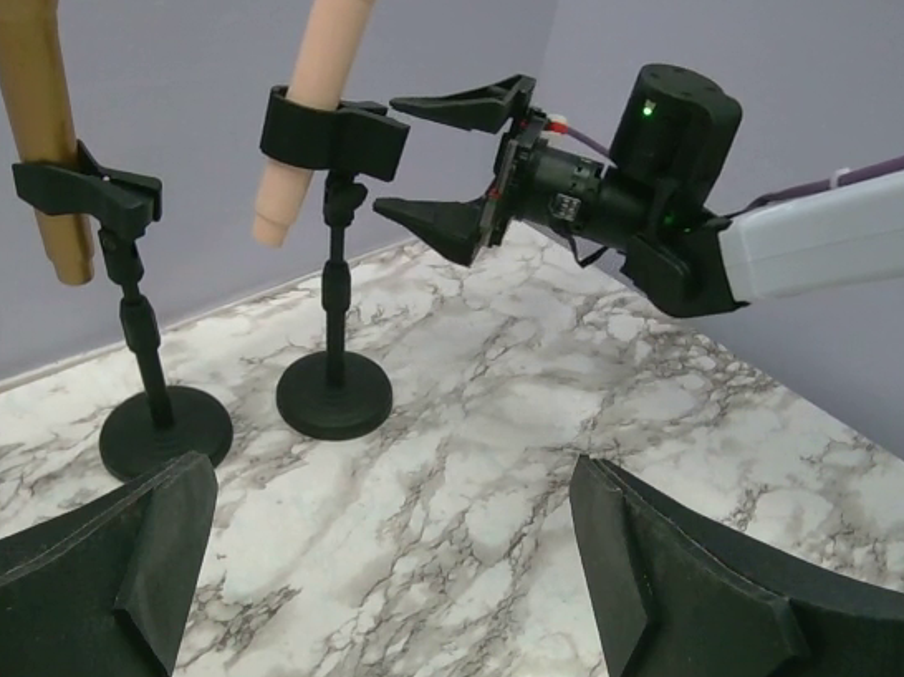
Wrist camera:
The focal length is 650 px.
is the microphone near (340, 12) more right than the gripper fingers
No
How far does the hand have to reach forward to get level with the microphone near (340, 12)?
33.8 centimetres from the fingertips.
